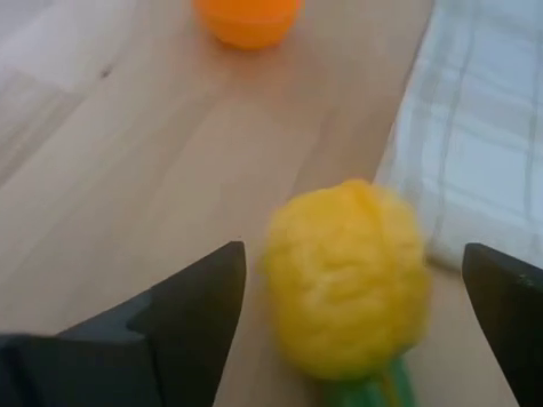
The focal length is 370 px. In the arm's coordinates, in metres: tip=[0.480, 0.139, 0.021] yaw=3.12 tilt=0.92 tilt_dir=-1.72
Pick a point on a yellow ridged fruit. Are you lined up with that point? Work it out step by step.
Yellow ridged fruit: pixel (349, 276)
Going straight down, the gripper lands at: (348, 266)
Error right in the picture ≈ -0.004 m
Error up in the picture ≈ -0.008 m
Picture right, in the arm's axes = (cos(yaw), sin(yaw)) = (cos(3.12), sin(3.12)) = (-1.000, 0.022)
Picture up, in the arm's axes = (-sin(yaw), cos(yaw)) = (-0.022, -1.000)
Move = error right · picture right + error up · picture up = -0.004 · (-1.000, 0.022) + (-0.008) · (-0.022, -1.000) = (0.004, 0.008) m
New position = tip + move = (0.480, 0.139) + (0.004, 0.008) = (0.484, 0.147) m
Distance to move = √(0.004² + 0.008²) = 0.009 m
Lined up (within 0.02 m)? 0.009 < 0.02, so yes
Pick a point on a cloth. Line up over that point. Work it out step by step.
Cloth: pixel (532, 164)
Going straight down, the gripper lands at: (348, 266)
Error right in the picture ≈ 0.095 m
Error up in the picture ≈ 0.063 m
Picture right, in the arm's axes = (cos(yaw), sin(yaw)) = (cos(3.12), sin(3.12)) = (-1.000, 0.022)
Picture up, in the arm's axes = (-sin(yaw), cos(yaw)) = (-0.022, -1.000)
Move = error right · picture right + error up · picture up = 0.095 · (-1.000, 0.022) + 0.063 · (-0.022, -1.000) = (-0.096, -0.061) m
New position = tip + move = (0.480, 0.139) + (-0.096, -0.061) = (0.384, 0.078) m
Distance to move = √((-0.096)² + (-0.061)²) = 0.114 m
Already lined up (within 0.02 m)? 0.114 ≥ 0.02, so no
